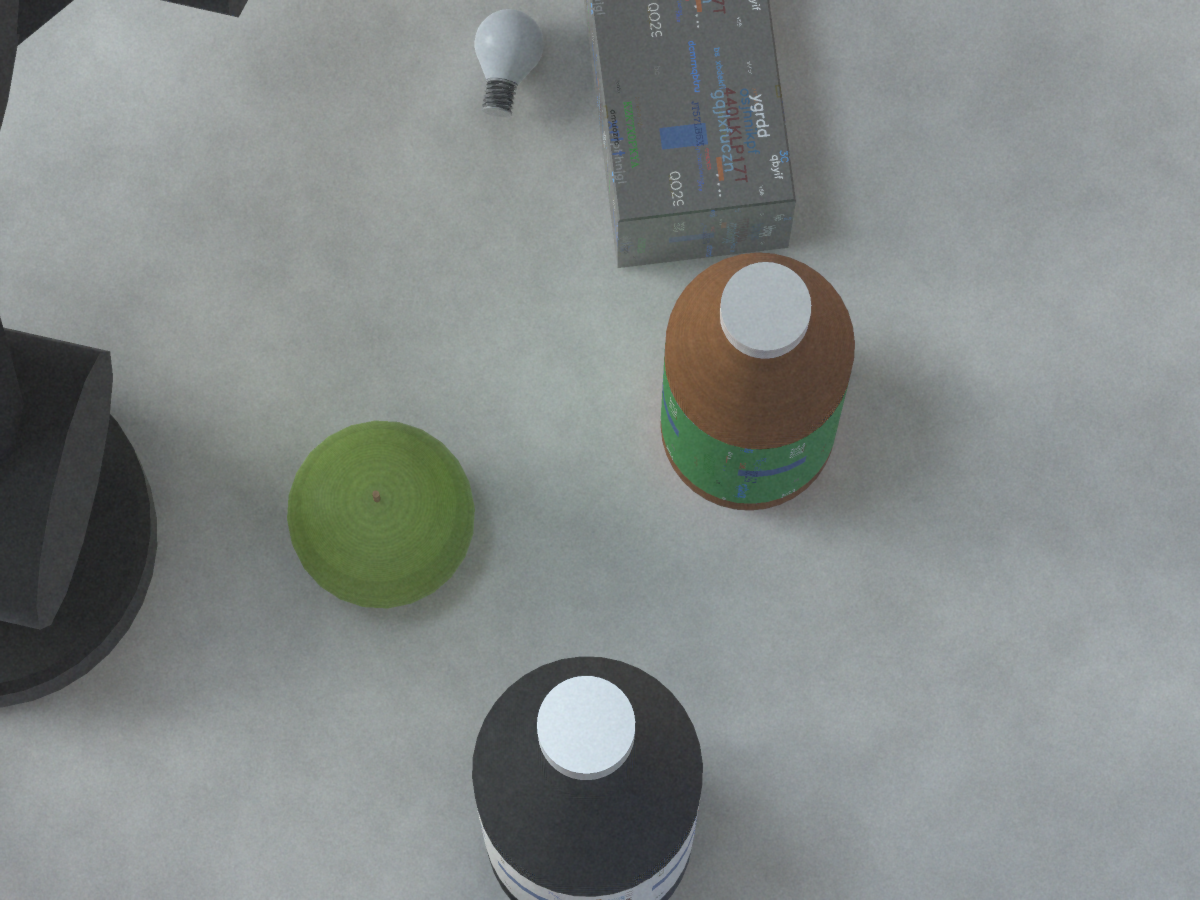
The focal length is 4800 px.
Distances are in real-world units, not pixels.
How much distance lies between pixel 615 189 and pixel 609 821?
11.28 inches

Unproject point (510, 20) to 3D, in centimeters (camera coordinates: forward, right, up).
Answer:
(179.3, -3.3, 16.0)

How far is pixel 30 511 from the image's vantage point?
1.569 m

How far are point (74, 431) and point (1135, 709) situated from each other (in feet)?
1.398

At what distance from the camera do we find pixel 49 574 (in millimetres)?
1600

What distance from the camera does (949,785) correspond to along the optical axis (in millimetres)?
1764

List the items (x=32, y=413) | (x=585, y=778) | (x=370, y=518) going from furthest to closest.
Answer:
(x=370, y=518)
(x=32, y=413)
(x=585, y=778)

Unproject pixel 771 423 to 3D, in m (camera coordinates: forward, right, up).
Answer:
(1.639, 0.058, 0.009)

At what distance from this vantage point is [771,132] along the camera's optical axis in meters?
1.734

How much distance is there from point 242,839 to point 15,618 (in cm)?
19.1

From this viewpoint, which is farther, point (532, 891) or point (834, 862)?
point (834, 862)

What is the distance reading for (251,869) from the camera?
175.9 centimetres

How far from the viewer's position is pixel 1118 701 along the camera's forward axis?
5.807 ft

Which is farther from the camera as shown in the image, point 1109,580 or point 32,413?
point 1109,580

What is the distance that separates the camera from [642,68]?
1.738 m

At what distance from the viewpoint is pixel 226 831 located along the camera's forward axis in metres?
1.761

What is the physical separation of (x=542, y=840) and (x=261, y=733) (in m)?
0.240
